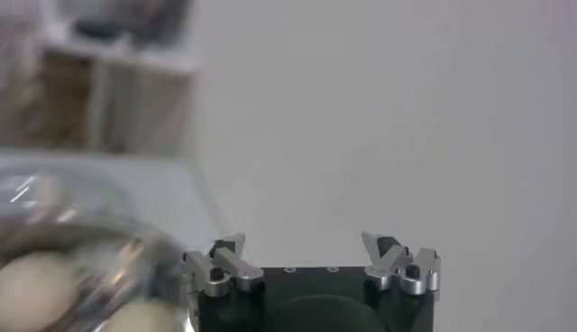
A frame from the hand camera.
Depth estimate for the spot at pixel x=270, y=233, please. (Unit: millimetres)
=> 577 mm.
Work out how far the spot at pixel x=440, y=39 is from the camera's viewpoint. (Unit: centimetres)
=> 34.3 cm.
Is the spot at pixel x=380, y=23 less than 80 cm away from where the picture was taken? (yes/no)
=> Yes.
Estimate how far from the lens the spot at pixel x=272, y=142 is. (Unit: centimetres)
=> 58.8 cm.
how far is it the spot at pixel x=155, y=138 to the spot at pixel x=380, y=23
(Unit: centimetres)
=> 93.9 cm.
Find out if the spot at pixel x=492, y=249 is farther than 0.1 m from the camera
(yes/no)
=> Yes.
